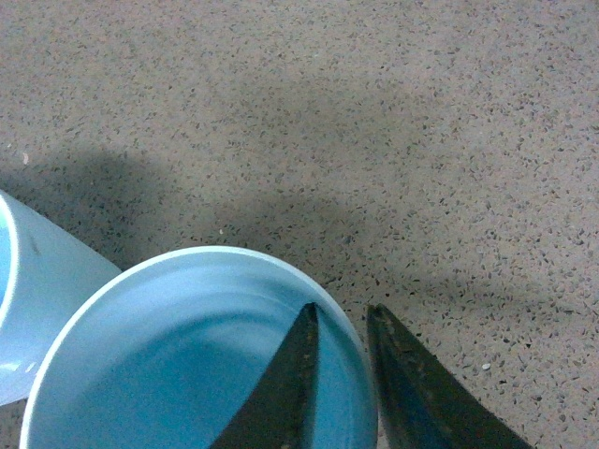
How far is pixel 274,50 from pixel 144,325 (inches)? Roughly 7.2 inches
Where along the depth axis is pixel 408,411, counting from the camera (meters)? Roughly 0.071 meters
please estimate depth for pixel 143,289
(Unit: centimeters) Roughly 10.0 centimeters
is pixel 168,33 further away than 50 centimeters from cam No
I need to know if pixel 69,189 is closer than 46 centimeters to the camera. Yes
